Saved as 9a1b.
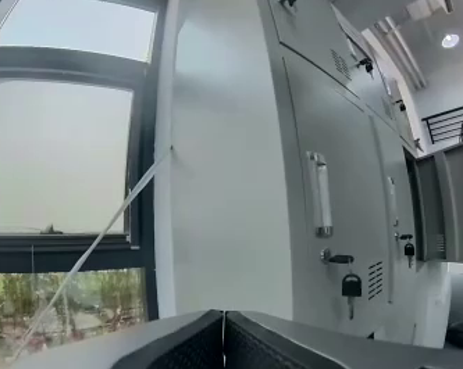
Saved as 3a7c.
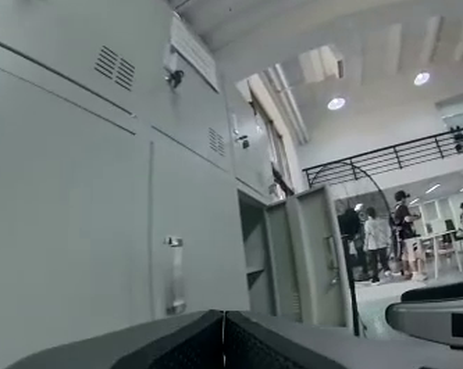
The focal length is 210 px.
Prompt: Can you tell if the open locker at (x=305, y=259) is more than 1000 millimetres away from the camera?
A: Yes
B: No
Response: B

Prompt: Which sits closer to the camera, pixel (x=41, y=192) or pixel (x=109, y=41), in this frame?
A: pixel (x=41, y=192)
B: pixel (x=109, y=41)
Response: A

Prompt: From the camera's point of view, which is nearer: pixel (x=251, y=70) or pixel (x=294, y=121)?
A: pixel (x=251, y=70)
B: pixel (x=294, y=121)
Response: A

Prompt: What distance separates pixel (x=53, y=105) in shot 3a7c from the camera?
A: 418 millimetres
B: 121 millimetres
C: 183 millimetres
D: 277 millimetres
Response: C

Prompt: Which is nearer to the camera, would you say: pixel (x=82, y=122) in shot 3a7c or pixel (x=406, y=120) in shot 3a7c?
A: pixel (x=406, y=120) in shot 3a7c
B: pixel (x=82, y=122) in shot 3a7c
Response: B

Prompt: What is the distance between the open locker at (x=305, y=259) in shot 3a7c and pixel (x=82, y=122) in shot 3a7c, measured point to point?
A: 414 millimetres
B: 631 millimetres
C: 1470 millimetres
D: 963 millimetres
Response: B

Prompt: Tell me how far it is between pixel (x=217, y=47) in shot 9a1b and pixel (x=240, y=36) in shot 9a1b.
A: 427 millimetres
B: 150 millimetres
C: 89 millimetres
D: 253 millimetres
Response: C

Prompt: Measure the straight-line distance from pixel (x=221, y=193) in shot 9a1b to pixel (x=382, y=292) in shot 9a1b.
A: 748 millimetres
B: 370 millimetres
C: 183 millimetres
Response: B

